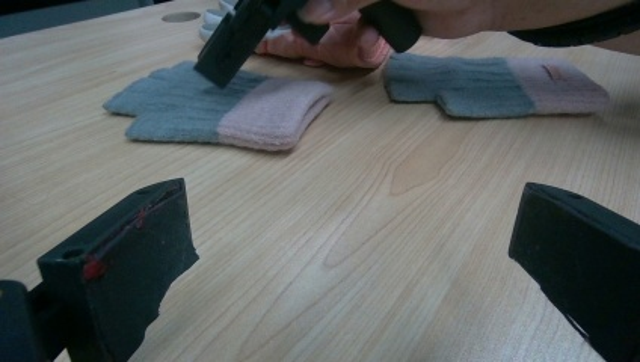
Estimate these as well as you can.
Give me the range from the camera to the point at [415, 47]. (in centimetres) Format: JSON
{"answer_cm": 35.0}
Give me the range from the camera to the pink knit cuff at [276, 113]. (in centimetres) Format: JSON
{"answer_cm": 21.4}
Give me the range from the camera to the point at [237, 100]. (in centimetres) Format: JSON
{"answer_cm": 23.6}
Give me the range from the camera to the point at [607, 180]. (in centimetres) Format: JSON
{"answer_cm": 19.0}
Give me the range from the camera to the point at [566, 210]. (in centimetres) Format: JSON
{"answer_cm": 7.1}
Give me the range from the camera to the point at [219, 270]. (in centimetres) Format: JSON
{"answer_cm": 14.4}
